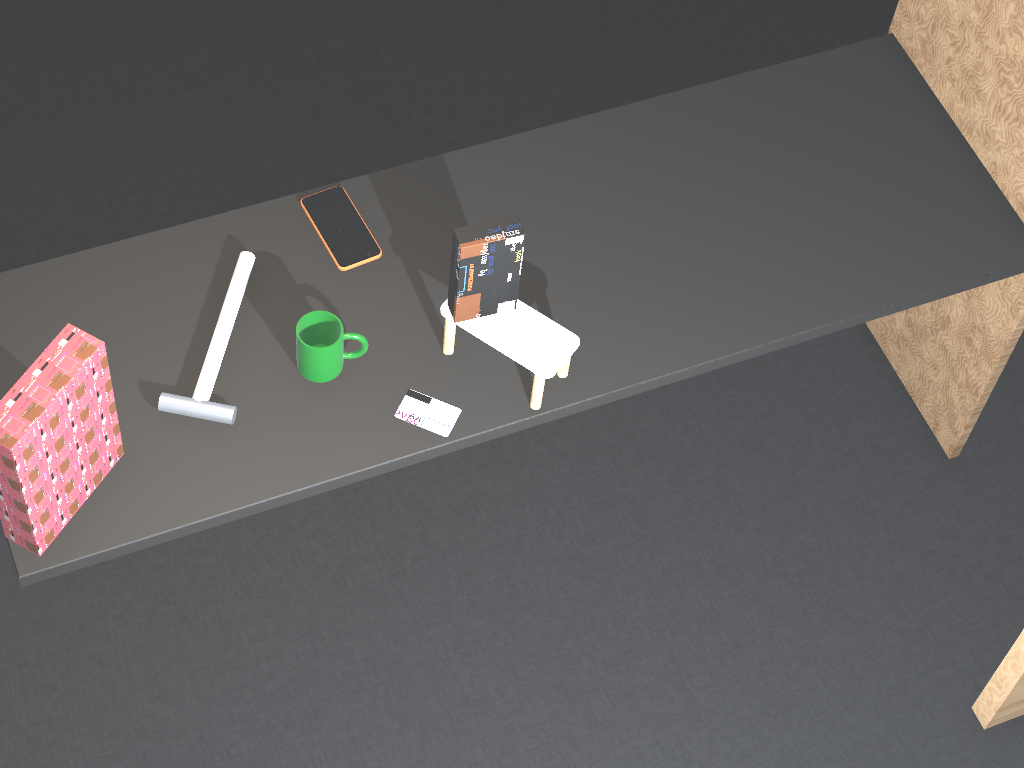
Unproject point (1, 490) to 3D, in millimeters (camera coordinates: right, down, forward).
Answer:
(-677, 141, 2557)

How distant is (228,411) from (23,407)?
15.23 inches

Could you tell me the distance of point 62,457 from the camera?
258.5 centimetres

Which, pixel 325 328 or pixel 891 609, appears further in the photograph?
pixel 891 609

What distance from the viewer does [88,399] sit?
2.575 metres

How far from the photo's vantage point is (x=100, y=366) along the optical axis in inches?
100.85

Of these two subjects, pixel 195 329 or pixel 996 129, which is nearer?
pixel 195 329

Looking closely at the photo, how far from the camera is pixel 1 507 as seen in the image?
260.4 centimetres

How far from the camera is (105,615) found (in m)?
3.300

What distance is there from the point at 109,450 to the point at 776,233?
3.637 ft

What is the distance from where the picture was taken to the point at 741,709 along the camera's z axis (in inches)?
129.63

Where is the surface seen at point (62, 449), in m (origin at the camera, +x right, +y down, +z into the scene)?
(-0.600, 0.087, 2.574)

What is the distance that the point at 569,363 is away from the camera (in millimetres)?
2878

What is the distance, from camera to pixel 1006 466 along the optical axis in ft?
11.836

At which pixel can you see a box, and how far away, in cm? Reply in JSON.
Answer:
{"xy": [485, 268], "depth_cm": 273.1}

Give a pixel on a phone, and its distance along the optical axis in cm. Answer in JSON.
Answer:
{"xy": [341, 228], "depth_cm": 301.6}

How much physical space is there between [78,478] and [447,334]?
0.579 m

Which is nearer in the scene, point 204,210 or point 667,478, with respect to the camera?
point 667,478

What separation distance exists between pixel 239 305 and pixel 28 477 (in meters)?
0.511
